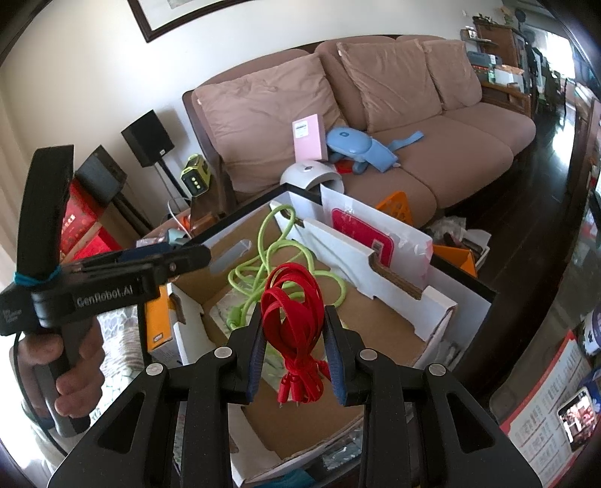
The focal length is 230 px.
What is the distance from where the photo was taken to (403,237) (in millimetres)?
198

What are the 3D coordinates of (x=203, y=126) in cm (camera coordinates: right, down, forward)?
(-40.9, -54.8, 86.7)

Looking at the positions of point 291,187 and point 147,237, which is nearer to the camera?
point 291,187

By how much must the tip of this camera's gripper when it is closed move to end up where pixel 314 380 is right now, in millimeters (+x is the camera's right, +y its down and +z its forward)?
(9, 30, -25)

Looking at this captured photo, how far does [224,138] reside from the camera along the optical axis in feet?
2.547

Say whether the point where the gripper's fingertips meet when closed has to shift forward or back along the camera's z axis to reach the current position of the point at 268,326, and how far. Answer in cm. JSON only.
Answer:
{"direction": "back", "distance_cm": 2.7}

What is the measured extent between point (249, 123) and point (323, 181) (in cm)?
39.3

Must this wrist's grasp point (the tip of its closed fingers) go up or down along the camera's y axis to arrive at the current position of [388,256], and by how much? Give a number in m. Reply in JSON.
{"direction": "up", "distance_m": 0.029}

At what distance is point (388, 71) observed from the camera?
800 mm

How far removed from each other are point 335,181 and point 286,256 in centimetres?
43.8

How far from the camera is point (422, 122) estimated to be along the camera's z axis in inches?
34.46

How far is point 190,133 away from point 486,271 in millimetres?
1483

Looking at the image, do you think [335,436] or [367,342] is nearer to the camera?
[335,436]

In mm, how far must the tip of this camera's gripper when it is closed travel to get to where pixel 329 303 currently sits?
105

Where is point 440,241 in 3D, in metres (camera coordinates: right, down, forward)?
(0.553, -0.028, 0.757)

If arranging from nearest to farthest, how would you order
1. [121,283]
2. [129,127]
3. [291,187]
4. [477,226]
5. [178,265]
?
[121,283] → [178,265] → [291,187] → [129,127] → [477,226]

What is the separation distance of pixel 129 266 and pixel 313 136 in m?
0.746

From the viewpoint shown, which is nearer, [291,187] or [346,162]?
[291,187]

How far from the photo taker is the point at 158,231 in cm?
82.9

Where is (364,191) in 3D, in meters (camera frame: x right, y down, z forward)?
(0.212, -0.176, 0.665)

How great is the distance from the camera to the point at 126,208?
2.888 ft

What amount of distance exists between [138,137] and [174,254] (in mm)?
926

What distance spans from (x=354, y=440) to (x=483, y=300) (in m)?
0.159

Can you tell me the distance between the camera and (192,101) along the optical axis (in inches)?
30.58

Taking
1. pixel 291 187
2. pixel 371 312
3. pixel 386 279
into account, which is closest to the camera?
pixel 386 279

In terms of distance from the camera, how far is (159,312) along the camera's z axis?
8.97 inches

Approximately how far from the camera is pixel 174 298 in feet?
0.816
